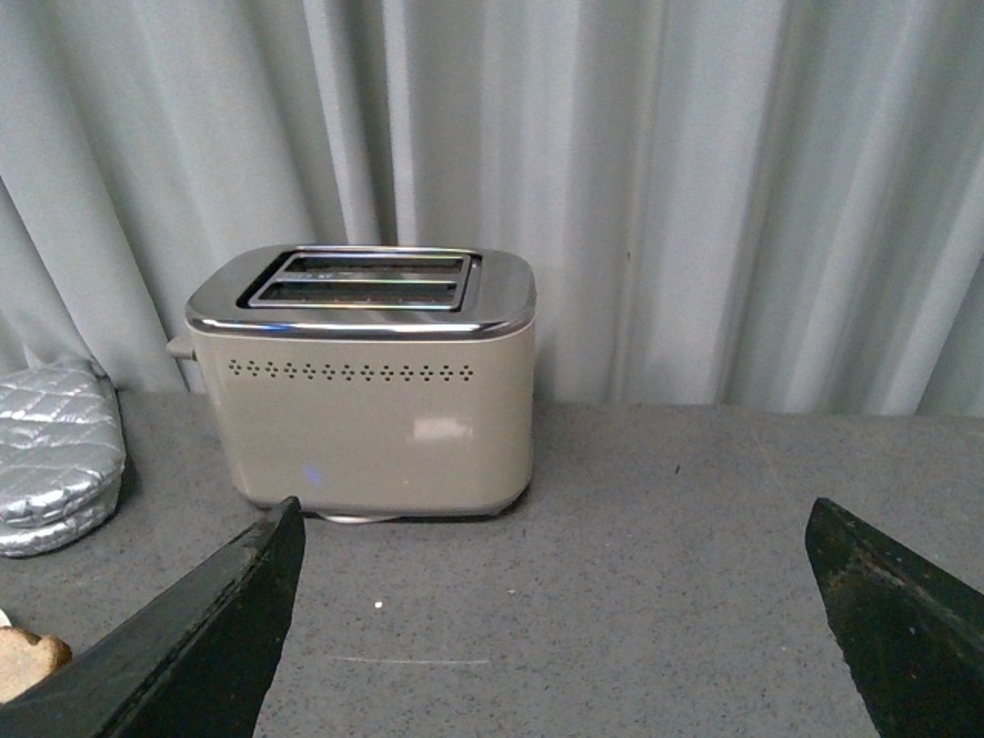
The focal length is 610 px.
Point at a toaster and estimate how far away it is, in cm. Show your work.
Pixel: (366, 369)
Opposite edges: (205, 382), (532, 382)
Size in pixels = 532 - 205 = 327 px
Real size ~ 23.7 cm
Depth = focal length * real size / size in pixels = 610 * 23.7 / 327 = 44.2 cm
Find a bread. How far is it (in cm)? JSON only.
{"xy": [33, 657], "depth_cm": 37.2}
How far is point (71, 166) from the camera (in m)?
0.55
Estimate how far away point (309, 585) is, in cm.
44.4
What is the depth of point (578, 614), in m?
0.42
